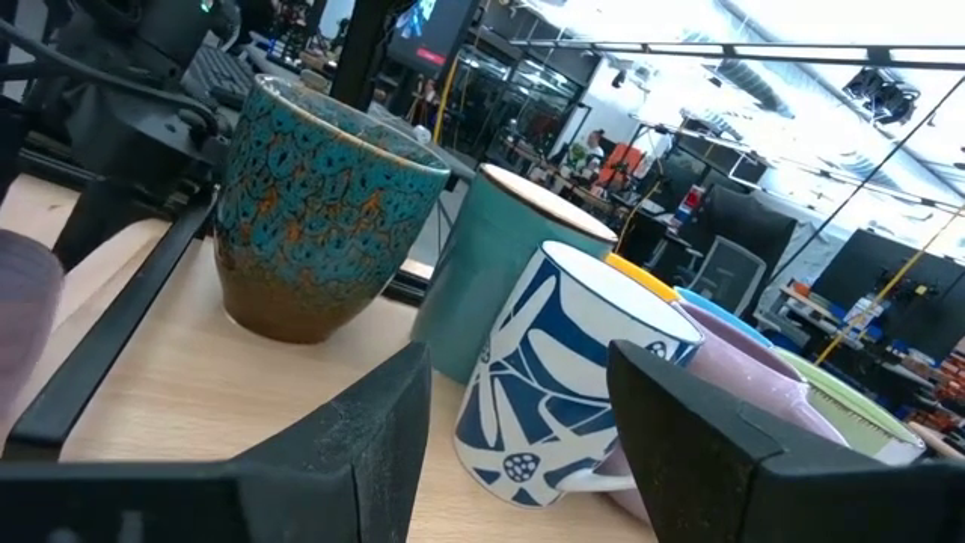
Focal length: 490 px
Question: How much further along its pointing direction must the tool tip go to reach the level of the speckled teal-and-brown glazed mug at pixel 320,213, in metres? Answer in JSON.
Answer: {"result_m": 0.103}

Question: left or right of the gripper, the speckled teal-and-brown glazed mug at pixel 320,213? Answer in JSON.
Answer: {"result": "left"}

